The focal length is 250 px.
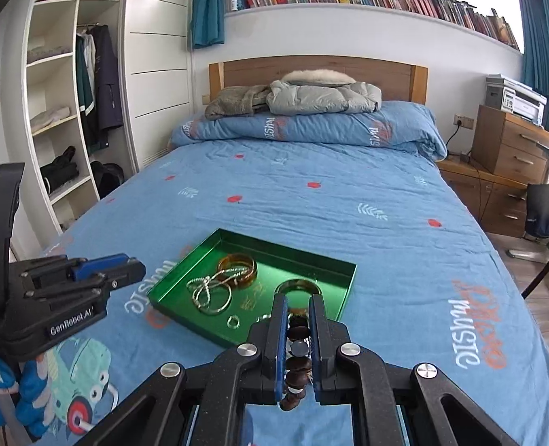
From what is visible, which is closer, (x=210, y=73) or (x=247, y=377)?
(x=247, y=377)

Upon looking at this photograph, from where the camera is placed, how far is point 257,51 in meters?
1.52

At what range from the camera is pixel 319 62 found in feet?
4.63

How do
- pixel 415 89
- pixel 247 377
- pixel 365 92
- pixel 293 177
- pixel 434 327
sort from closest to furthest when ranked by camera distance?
1. pixel 247 377
2. pixel 434 327
3. pixel 293 177
4. pixel 365 92
5. pixel 415 89

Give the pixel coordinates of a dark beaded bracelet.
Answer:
[298,352]

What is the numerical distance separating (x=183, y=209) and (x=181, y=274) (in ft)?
0.95

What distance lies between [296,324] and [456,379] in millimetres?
316

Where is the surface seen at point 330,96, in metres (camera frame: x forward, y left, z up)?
(1.141, -0.273, 0.650)

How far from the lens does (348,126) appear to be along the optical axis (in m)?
1.16

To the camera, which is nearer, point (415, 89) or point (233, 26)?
point (415, 89)

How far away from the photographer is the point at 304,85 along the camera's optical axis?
48.72 inches

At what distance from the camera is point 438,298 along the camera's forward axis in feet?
1.18

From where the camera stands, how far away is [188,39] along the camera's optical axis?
1542mm

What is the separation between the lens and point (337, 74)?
4.086ft

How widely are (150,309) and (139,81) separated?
154.0cm

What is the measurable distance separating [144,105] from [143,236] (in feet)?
4.14

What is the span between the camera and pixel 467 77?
1.13 metres

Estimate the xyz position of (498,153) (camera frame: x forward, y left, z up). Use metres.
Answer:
(1.025, -1.357, 0.460)
